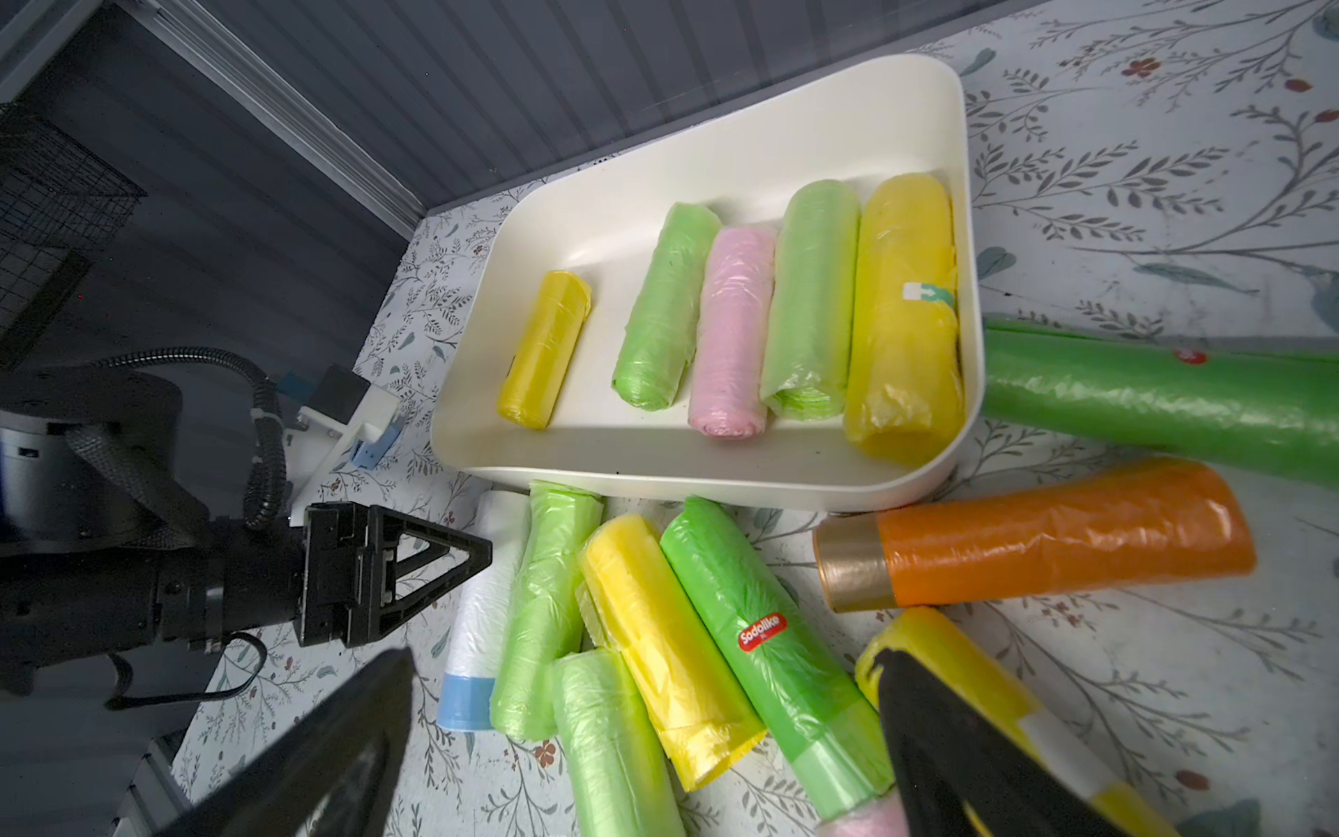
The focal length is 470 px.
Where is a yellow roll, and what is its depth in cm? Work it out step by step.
Location: (704, 719)
Edge pixels: (629, 668), (703, 627)
Apparent span = sqrt((703 - 629)**2 + (668 - 627)**2) = 85 px
Real span ~ 4.4 cm
Depth = focal length * real span / apparent span = 470 * 4.4 / 85 = 24.3 cm
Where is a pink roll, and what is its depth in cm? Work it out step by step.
Location: (727, 411)
Edge pixels: (726, 437), (737, 227)
Apparent span = sqrt((737 - 726)**2 + (437 - 227)**2) = 210 px
Real span ~ 13.8 cm
Depth = focal length * real span / apparent span = 470 * 13.8 / 210 = 30.9 cm
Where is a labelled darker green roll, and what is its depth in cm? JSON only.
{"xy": [1095, 390], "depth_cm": 20.5}
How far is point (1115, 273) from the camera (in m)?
0.25
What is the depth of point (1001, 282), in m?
0.28
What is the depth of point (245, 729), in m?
0.46
